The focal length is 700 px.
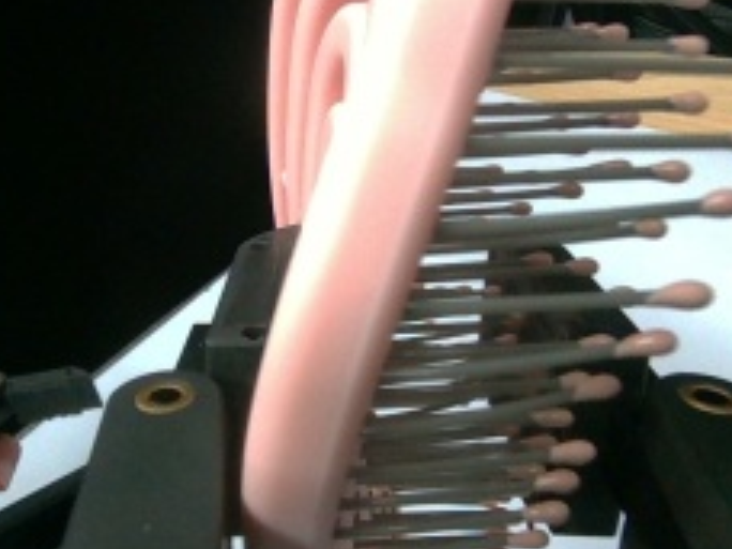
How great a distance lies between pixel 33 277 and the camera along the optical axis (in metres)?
1.004

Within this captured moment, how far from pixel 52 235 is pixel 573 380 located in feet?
3.443

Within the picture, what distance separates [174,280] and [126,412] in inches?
44.84

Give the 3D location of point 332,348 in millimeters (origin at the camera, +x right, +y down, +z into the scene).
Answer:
(-3, 6, 57)

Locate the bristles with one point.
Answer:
(608, 213)

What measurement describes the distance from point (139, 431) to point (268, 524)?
0.051 ft

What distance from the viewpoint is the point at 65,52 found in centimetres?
93.3

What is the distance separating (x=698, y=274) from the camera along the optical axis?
1.084 feet

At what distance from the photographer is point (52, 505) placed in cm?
6.7

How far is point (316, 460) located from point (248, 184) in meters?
1.178

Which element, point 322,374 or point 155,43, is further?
point 155,43

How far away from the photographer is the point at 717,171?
36.9 centimetres

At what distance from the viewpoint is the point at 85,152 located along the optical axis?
99.5 centimetres

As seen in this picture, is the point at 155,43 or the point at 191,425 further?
the point at 155,43

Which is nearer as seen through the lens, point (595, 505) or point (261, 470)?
point (261, 470)

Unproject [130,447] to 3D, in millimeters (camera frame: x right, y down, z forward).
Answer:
(-22, 16, 65)

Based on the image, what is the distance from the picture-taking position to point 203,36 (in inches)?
41.85

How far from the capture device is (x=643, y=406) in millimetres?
79
